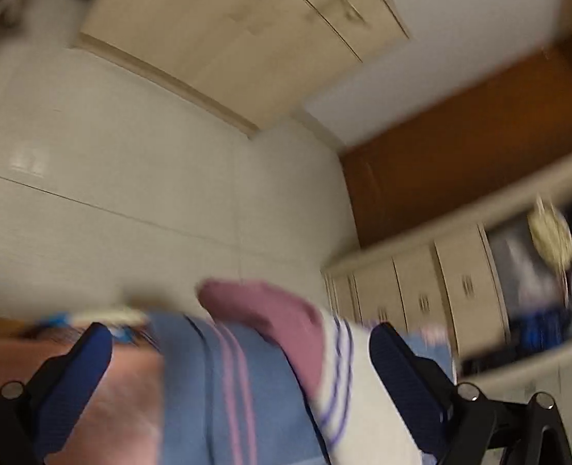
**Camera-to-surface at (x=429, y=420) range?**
72 mm

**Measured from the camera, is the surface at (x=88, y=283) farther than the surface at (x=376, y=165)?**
no

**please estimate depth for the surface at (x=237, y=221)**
1090 mm

